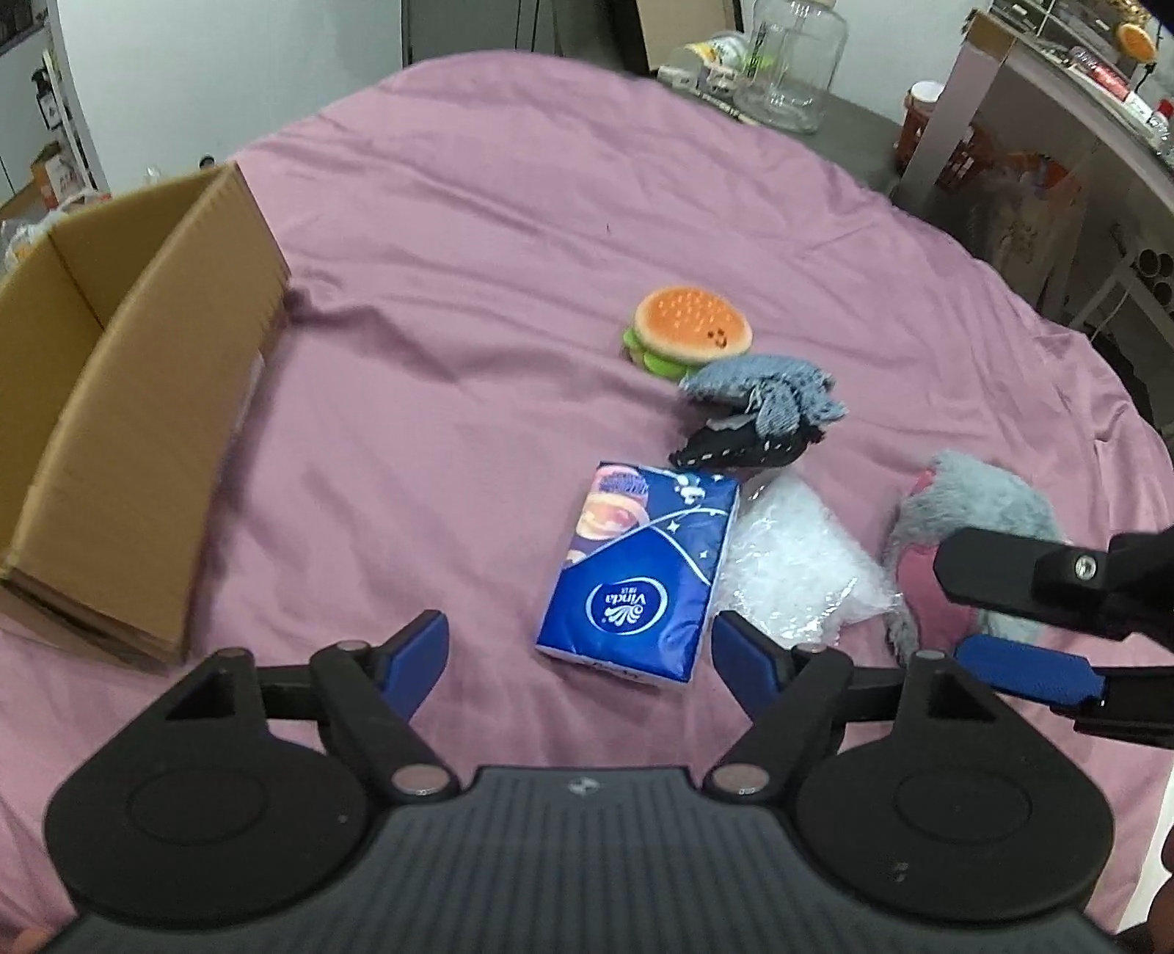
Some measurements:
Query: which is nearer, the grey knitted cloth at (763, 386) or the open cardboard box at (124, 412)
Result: open cardboard box
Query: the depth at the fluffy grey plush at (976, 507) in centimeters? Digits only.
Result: 16.5
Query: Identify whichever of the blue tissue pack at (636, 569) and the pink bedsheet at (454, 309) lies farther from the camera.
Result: pink bedsheet
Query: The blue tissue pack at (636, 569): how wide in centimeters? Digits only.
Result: 4.8
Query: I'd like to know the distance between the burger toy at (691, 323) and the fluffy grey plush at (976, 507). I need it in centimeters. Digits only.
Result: 14.4
